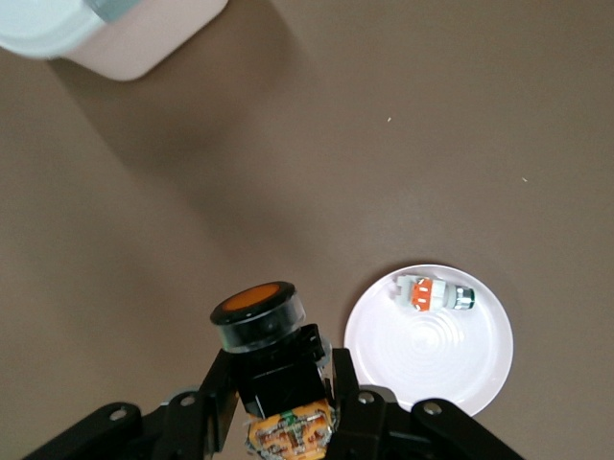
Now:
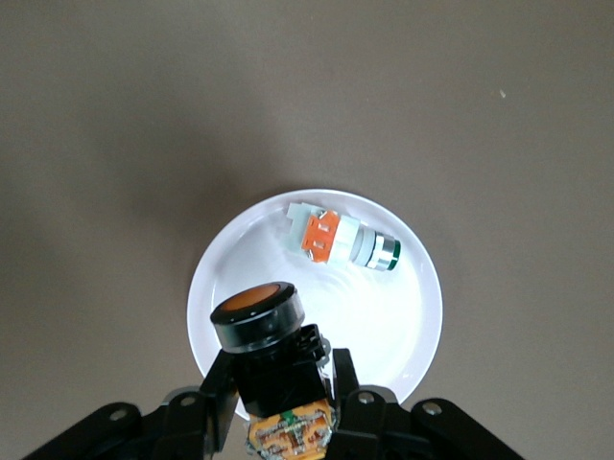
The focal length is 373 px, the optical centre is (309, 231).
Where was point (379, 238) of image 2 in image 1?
[459, 289]
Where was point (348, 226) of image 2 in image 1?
[439, 286]
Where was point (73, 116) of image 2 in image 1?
[259, 244]
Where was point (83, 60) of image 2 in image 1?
[261, 211]
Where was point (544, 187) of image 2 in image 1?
[568, 236]
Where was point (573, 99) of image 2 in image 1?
[576, 174]
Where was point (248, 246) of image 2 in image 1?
[375, 306]
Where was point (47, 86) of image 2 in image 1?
[243, 230]
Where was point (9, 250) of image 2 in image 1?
hidden
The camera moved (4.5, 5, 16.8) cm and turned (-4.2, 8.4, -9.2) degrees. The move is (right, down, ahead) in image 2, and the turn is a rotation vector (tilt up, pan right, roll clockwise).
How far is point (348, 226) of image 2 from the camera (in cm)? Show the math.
In image 1: (439, 286)
Lens distortion: small
With the camera's turn undone = (439, 286) rotated by (4.2, -8.4, 9.2) degrees = (372, 272)
Disparity in y = 272 - 226 = 46 px
Pixels from centre = 272 - 231 = 41 px
Depth = (focal length * move down - pixels from centre * move ahead) / disparity = (373 * 5 - 41 * 16.8) / 46 = (1865 - 688.8) / 46 = 1176.2 / 46 = 25.6 cm
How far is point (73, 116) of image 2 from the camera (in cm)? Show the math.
In image 1: (259, 244)
Lens distortion: small
With the camera's turn undone = (259, 244) rotated by (4.2, -8.4, 9.2) degrees = (203, 204)
Disparity in x = 203 - 73 = 130 px
Pixels from centre = 203 - 309 = -106 px
Depth = (focal length * move right - pixels from centre * move ahead) / disparity = (373 * 4.5 - (-106) * 16.8) / 130 = (1678.5 - (-1780.8)) / 130 = 3459.3 / 130 = 26.6 cm
